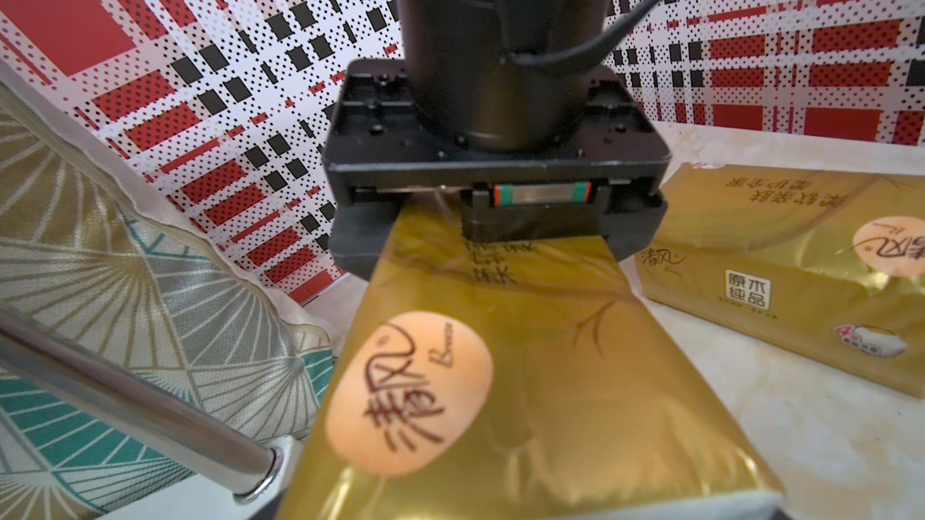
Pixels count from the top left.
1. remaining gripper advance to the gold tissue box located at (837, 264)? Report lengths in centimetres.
About 9.2 centimetres, forward only.
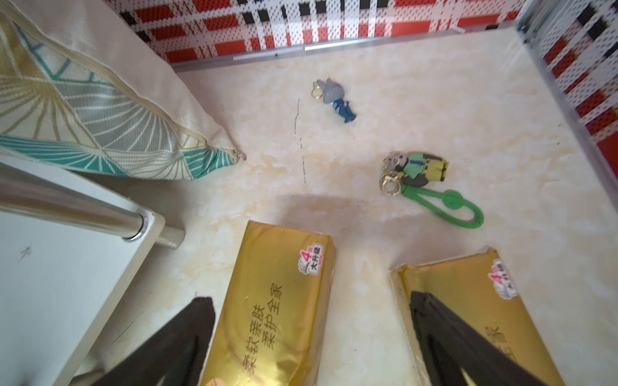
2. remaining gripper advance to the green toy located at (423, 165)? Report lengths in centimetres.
About 18.8 centimetres, forward only.
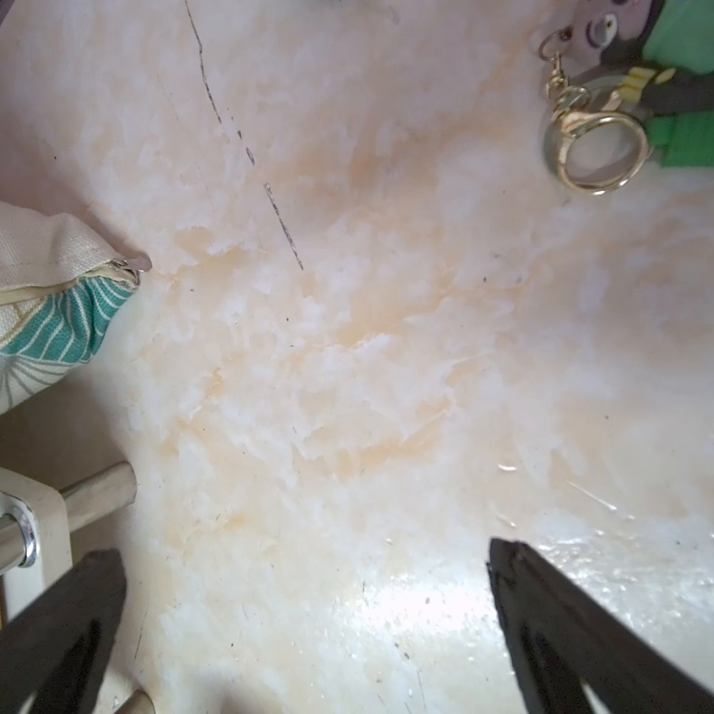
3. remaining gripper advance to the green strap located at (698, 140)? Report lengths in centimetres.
About 6.4 centimetres, forward only.
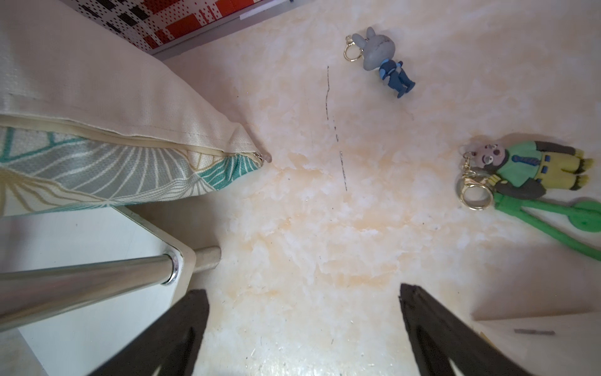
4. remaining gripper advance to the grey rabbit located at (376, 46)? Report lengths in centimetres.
About 18.5 centimetres, forward only.
